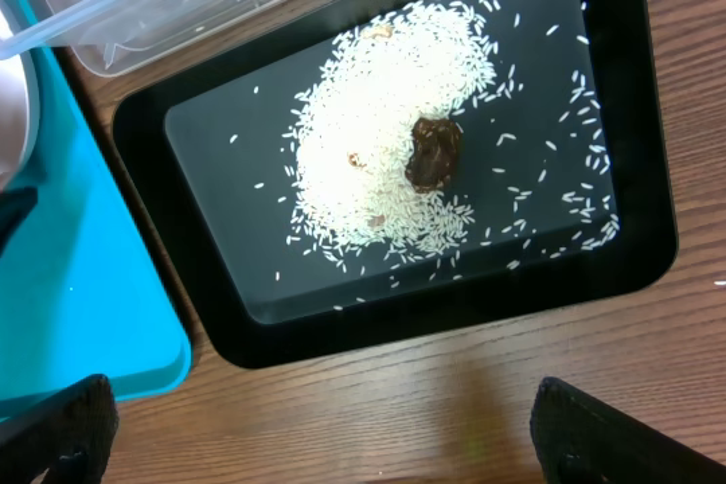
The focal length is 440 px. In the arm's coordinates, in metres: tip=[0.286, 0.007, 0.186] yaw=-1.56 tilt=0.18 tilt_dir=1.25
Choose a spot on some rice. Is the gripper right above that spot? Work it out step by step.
Rice: pixel (366, 149)
Where the gripper would land: (375, 186)
Error right in the picture ≈ -0.007 m
Error up in the picture ≈ 0.022 m
Picture right, in the arm's axes = (cos(yaw), sin(yaw)) = (cos(-1.56), sin(-1.56)) = (0.011, -1.000)
Picture up, in the arm's axes = (-sin(yaw), cos(yaw)) = (1.000, 0.011)
Move = error right · picture right + error up · picture up = -0.007 · (0.011, -1.000) + 0.022 · (1.000, 0.011) = (0.022, 0.007) m
New position = tip + move = (0.286, 0.007) + (0.022, 0.007) = (0.308, 0.014) m
Length of the move = √(0.022² + 0.007²) = 0.023 m
Lined up (within 0.02 m)? 0.023 ≥ 0.02, so no
